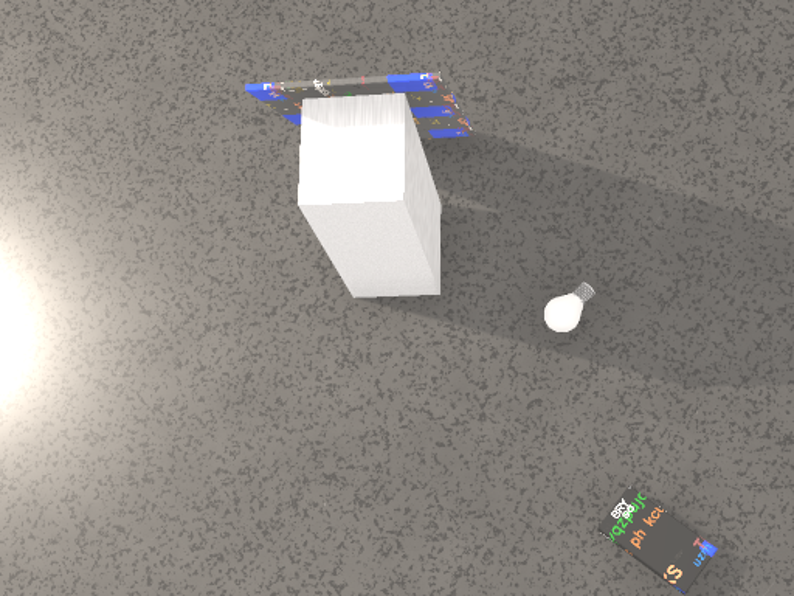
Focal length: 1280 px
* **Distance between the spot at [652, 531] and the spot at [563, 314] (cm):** 18.2
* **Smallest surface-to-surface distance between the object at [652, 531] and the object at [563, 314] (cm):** 13.3
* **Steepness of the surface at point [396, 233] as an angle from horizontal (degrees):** 90
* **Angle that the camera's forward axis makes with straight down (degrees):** 20
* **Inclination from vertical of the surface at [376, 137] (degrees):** 90
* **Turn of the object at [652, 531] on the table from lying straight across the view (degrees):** 39
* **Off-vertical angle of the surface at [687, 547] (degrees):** 90
